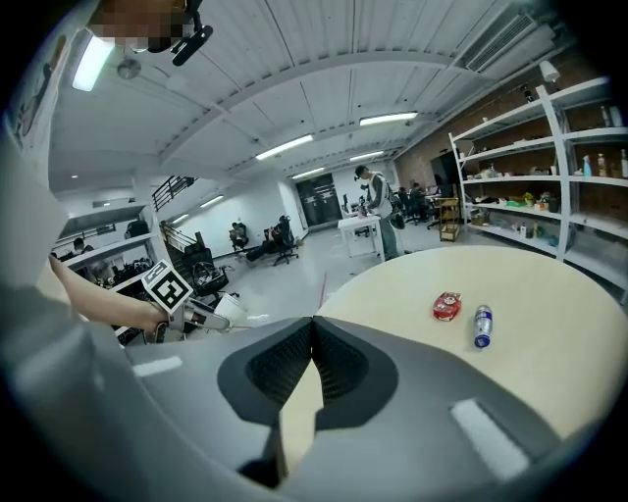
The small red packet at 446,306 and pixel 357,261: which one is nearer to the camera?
The small red packet at 446,306.
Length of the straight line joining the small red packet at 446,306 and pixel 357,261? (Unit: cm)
Approximately 238.0 cm.
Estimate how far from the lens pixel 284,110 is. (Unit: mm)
About 1969 mm.
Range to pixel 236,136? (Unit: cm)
The camera is 226.1 cm from pixel 236,136.
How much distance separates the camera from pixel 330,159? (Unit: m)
4.817 m or so.
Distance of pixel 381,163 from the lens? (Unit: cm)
About 505.4 cm from the camera.
